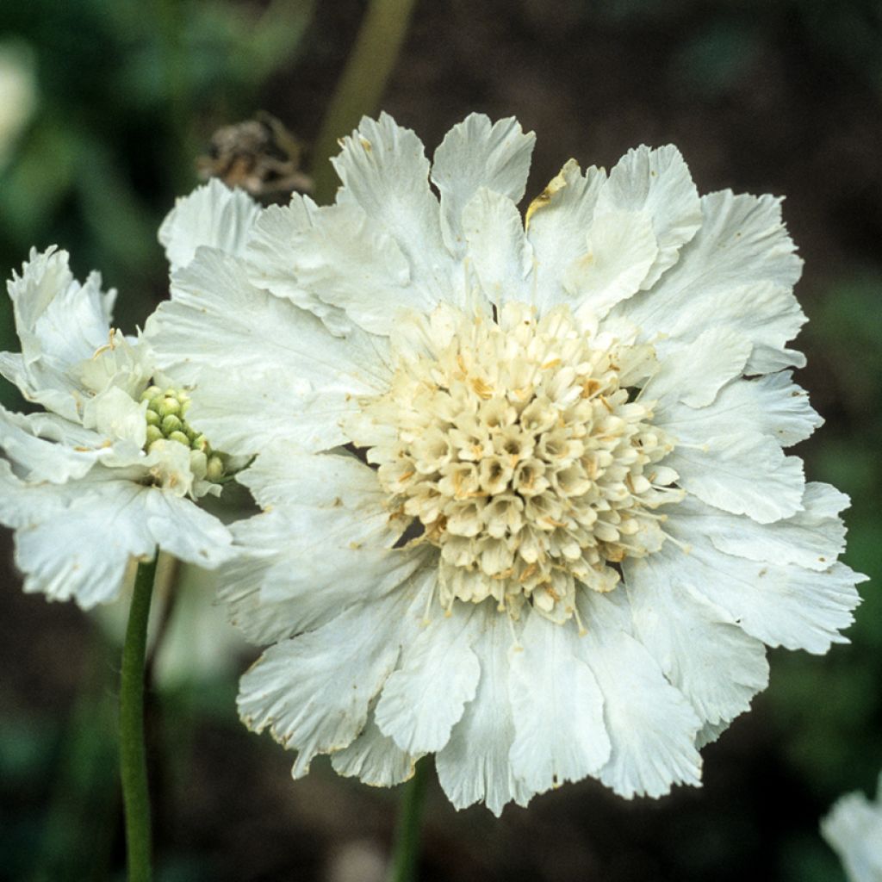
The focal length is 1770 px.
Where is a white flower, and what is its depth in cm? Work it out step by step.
Position in the image: (509, 460)
Edge pixels: (334, 163), (699, 777)
Size in the image = √((699 - 334)² + (777 - 163)²) = 714 px
Real size ≈ 6.9 cm
Distance from the camera = focal length · real size / size in the image = 1770 · 6.9 / 714 = 17.1 cm
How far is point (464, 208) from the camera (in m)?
0.176
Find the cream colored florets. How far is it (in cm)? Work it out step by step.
Position in the image: (520, 454)
Edge pixels: (414, 317), (616, 584)
Size in the image = √((616 - 414)² + (584 - 317)²) = 335 px
Real size ≈ 3.2 cm
Distance from the camera = focal length · real size / size in the image = 1770 · 3.2 / 335 = 16.9 cm
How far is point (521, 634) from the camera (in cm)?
17.3
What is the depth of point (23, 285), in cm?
16.7
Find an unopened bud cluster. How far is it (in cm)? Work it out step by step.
Position in the image: (179, 429)
Edge pixels: (145, 389), (221, 477)
Size in the image = √((221 - 145)² + (477 - 389)²) = 116 px
Real size ≈ 1.1 cm
Distance from the camera = focal length · real size / size in the image = 1770 · 1.1 / 116 = 16.8 cm
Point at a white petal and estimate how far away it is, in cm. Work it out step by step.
Position in the image: (259, 361)
Edge pixels: (160, 306), (353, 410)
Size in the image = √((353 - 160)² + (410 - 306)²) = 219 px
Real size ≈ 2.1 cm
Distance from the camera = focal length · real size / size in the image = 1770 · 2.1 / 219 = 17.0 cm
